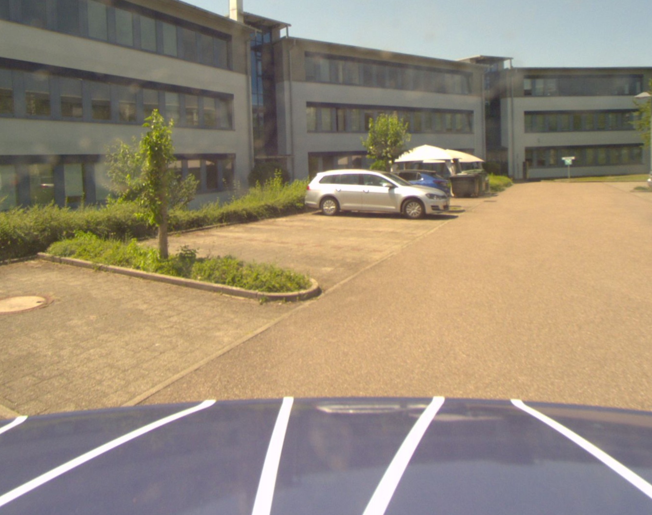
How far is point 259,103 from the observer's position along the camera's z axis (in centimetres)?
2561

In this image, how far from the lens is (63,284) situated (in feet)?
21.1

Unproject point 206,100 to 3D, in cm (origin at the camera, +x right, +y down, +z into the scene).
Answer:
(-636, -826, 2200)

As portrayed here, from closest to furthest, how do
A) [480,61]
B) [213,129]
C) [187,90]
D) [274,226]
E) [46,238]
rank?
[46,238]
[274,226]
[187,90]
[213,129]
[480,61]

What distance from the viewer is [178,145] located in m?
19.7

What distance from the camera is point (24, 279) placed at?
6.57 meters

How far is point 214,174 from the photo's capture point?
22807 millimetres

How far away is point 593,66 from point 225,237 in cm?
4227

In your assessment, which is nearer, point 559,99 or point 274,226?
point 274,226

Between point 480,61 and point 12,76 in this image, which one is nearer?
point 12,76

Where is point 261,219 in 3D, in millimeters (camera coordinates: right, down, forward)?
(-2015, -1184, 13426)

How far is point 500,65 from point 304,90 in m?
22.1

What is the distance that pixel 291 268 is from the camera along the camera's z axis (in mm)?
7624

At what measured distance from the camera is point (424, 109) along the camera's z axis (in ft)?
110

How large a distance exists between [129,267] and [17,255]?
7.20 feet

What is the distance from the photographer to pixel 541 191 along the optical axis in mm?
25015

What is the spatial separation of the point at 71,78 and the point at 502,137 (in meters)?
36.3

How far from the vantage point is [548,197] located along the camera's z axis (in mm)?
20827

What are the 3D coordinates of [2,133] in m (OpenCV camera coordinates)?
(-10.54, -3.93, 13.11)

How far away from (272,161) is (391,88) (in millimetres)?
13011

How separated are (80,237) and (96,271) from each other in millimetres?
1958

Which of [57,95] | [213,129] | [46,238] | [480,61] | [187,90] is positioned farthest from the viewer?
[480,61]
